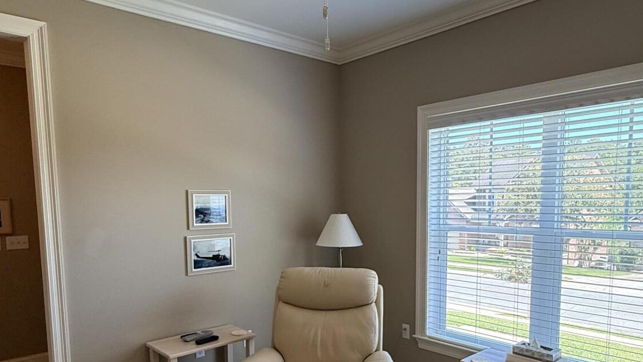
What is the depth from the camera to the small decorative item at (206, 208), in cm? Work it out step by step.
Opposite edges: (187, 210), (230, 210)
Actual size across the view ≈ 30.0 cm
Apparent size = 230 - 187 = 43 px
Focal length ≈ 460 px
Depth = focal length × actual size / apparent size = 460 × 30.0 / 43 = 320.9 cm
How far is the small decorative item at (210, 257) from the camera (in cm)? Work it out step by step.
Opposite edges: (186, 255), (234, 255)
Actual size across the view ≈ 34.6 cm
Apparent size = 234 - 186 = 48 px
Depth = focal length × actual size / apparent size = 460 × 34.6 / 48 = 331.6 cm
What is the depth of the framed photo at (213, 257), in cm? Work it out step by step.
Opposite edges: (186, 254), (234, 254)
Actual size across the view ≈ 34.4 cm
Apparent size = 234 - 186 = 48 px
Depth = focal length × actual size / apparent size = 460 × 34.4 / 48 = 329.7 cm
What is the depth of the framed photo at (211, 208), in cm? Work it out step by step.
Opposite edges: (187, 210), (230, 210)
Actual size across the view ≈ 30.2 cm
Apparent size = 230 - 187 = 43 px
Depth = focal length × actual size / apparent size = 460 × 30.2 / 43 = 323.1 cm
